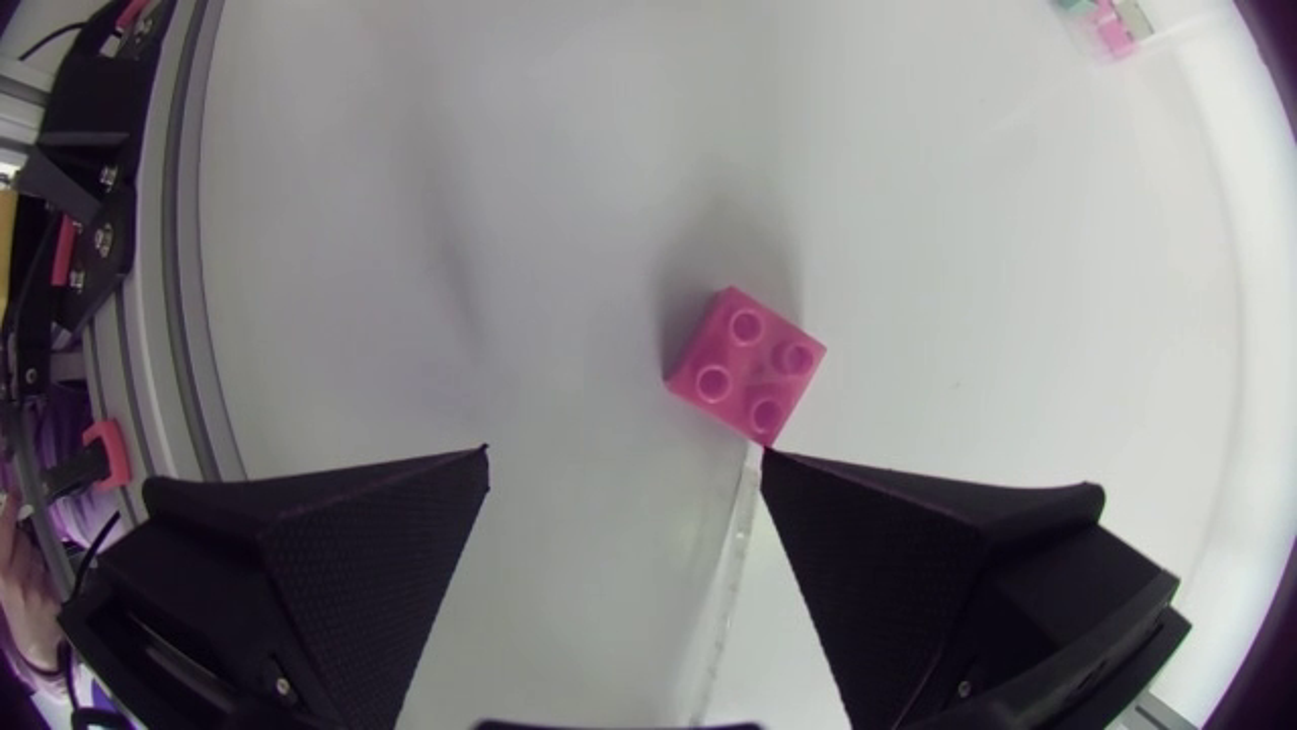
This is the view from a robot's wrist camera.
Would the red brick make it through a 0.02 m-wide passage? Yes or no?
no
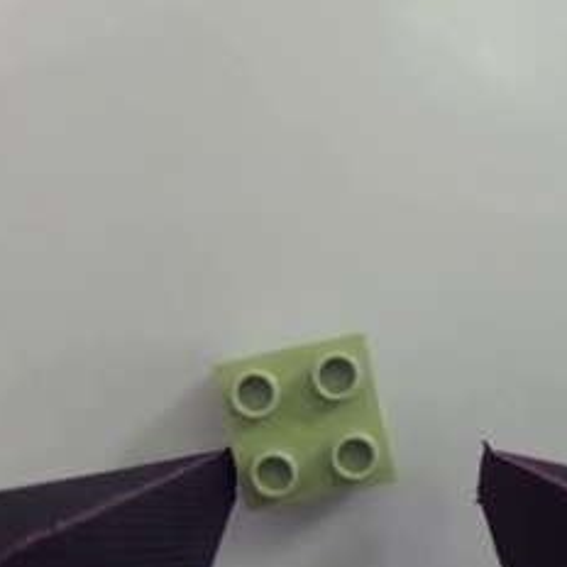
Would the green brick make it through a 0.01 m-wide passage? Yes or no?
no
